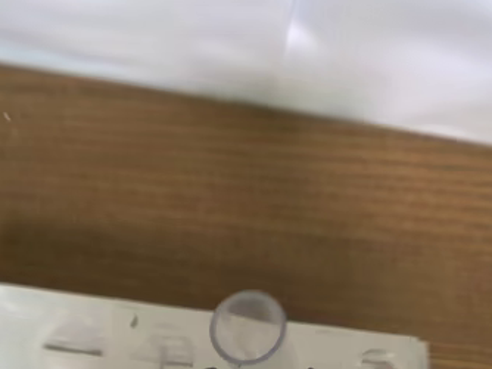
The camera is 23.2cm above the work surface.
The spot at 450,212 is 0.0cm above the work surface.
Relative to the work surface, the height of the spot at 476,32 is 7.3cm.
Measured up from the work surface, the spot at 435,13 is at 7.9cm.
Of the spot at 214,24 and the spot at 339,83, the spot at 339,83 is lower.
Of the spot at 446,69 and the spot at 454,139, the spot at 454,139 is lower.
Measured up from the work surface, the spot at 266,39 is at 4.7cm.
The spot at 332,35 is 5.6cm above the work surface.
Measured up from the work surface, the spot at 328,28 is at 6.0cm.
